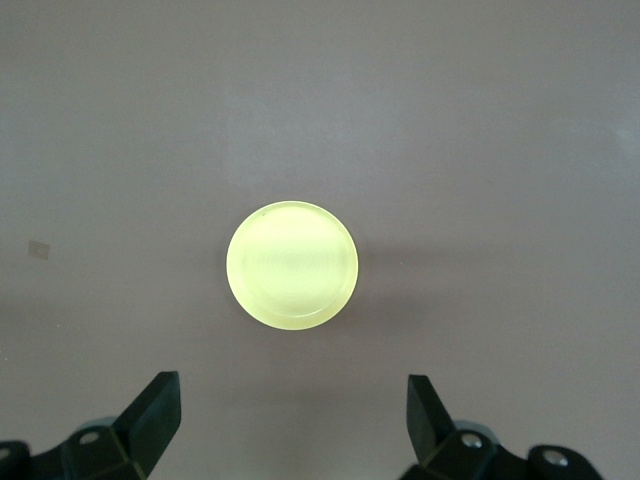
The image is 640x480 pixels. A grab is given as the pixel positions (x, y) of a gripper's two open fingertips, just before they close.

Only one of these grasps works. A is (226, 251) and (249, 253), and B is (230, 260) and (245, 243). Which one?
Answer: A

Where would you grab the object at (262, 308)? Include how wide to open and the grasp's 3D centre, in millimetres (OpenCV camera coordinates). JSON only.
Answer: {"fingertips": [[225, 239], [253, 250]], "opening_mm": 44, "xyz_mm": [-119, 5, 556]}

